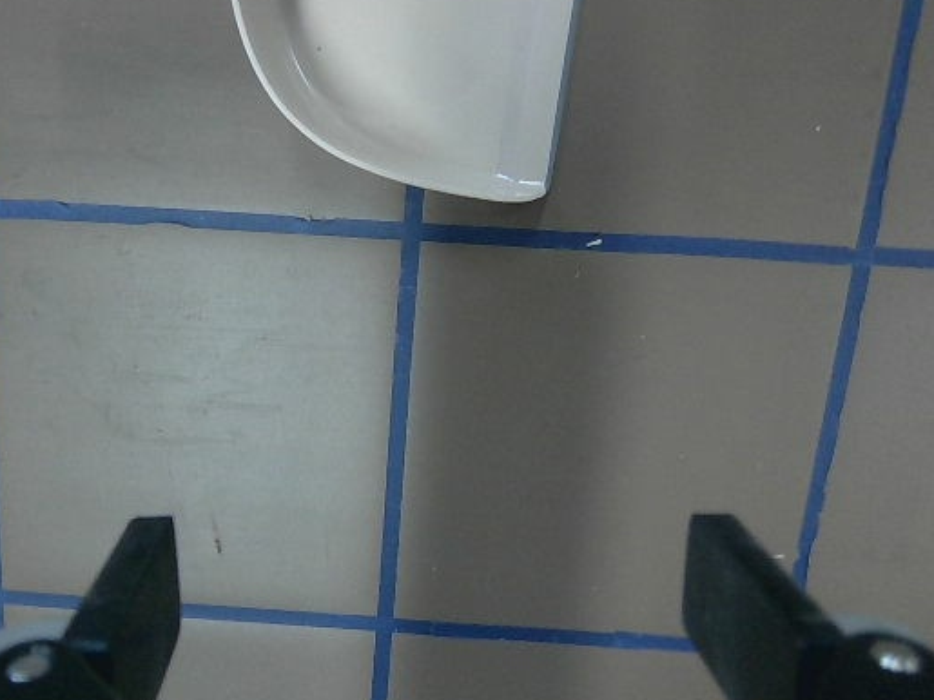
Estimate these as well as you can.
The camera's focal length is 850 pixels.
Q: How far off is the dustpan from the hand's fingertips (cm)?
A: 33.1 centimetres.
